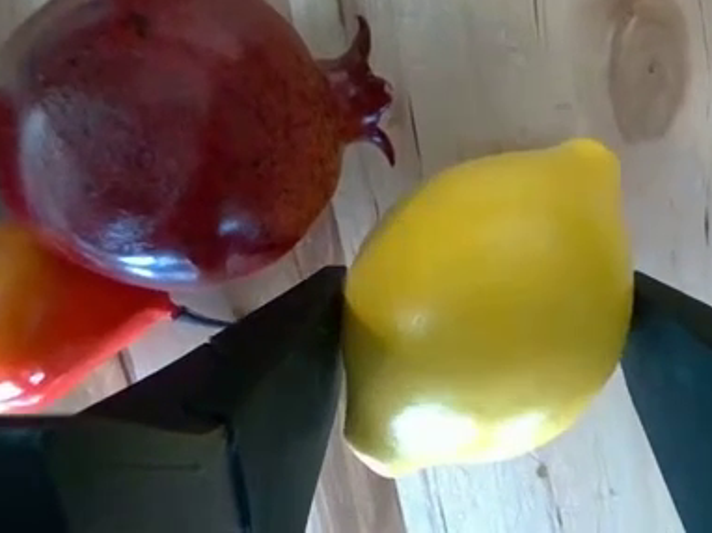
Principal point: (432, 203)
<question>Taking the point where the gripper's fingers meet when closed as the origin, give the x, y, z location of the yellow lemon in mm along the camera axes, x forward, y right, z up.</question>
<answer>-27, -2, 5</answer>
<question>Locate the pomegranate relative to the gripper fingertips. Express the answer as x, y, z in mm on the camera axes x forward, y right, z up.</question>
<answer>-39, -41, 28</answer>
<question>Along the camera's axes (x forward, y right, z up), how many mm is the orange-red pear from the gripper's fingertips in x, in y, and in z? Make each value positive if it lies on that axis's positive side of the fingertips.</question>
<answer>-24, -71, 1</answer>
